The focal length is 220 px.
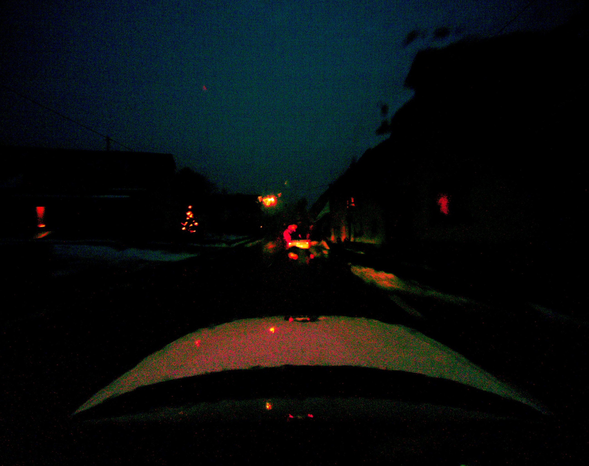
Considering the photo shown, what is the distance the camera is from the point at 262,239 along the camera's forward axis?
3403 centimetres

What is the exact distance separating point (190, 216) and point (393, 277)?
2467 cm

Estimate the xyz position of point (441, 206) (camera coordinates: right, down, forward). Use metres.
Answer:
(7.02, -1.21, 10.85)

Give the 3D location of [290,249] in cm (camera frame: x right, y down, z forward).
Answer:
(-61, 127, 1567)

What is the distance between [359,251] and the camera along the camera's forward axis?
14.5 meters

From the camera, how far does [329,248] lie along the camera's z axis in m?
18.4

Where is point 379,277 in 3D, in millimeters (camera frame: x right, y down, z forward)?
(2352, 1318, 6431)

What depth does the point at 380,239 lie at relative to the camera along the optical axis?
1457 centimetres

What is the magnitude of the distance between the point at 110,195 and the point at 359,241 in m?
22.9

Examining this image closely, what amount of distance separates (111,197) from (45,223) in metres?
6.74

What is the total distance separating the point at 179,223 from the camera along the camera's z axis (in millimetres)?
29692

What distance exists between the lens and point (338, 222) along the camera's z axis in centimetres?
2531

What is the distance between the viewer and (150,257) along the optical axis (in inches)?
486

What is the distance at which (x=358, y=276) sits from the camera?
7.27 metres

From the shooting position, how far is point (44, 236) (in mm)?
18539

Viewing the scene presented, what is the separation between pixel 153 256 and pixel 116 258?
166 centimetres
